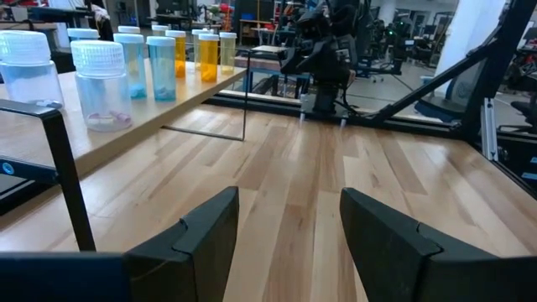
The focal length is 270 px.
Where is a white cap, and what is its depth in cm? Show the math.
Pixel: (25, 50)
Edge pixels: (25, 31), (25, 64)
Apparent size = 64 - 31 = 33 px
Actual size ≈ 2.3 cm
Depth = focal length × actual size / apparent size = 270 × 2.3 / 33 = 18.8 cm
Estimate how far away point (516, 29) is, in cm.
56.3
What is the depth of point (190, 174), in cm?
42.9
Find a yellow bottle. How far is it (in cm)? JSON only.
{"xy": [210, 39], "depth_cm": 35.5}
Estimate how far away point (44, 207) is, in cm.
33.2
